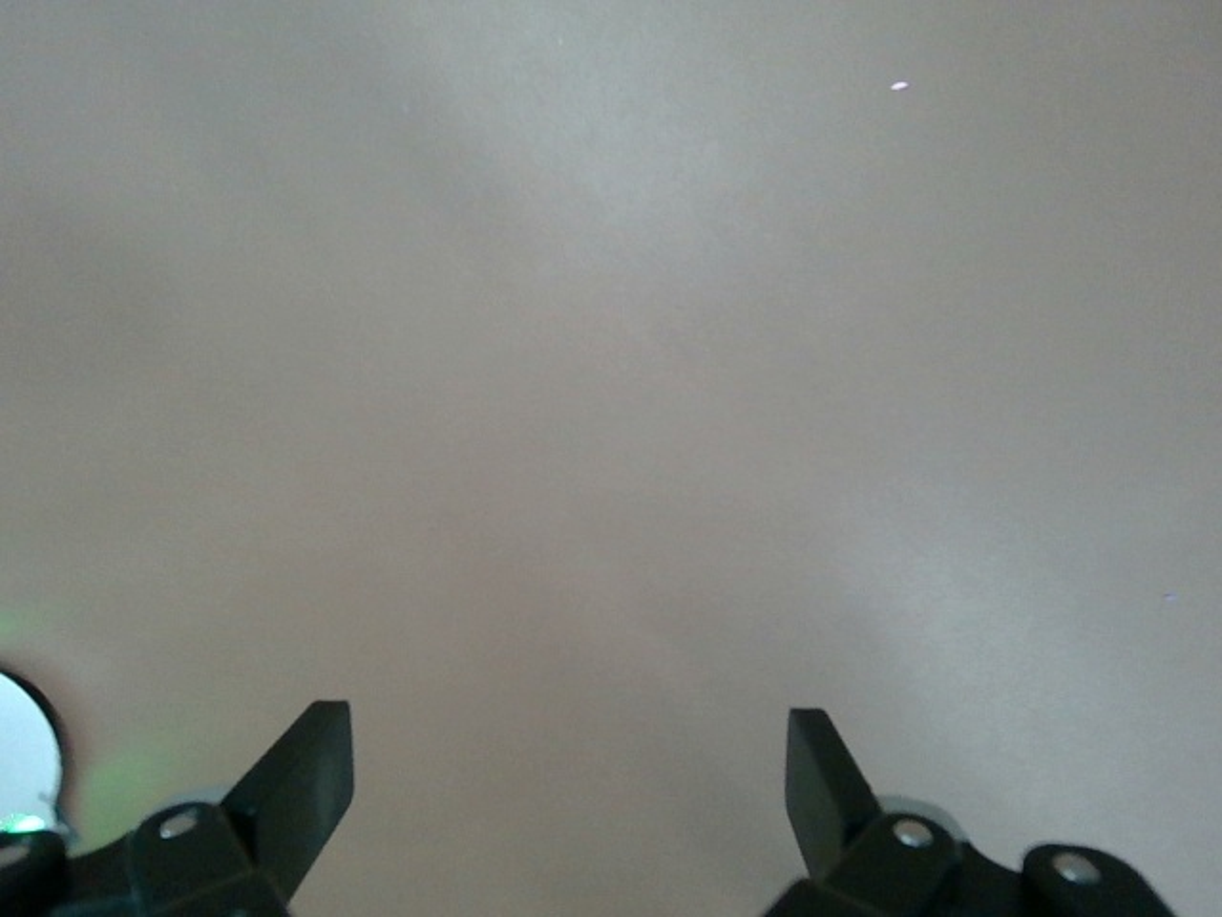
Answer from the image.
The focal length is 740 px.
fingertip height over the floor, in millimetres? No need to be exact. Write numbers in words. Three hundred thirty-five millimetres
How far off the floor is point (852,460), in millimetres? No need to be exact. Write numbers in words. Zero millimetres
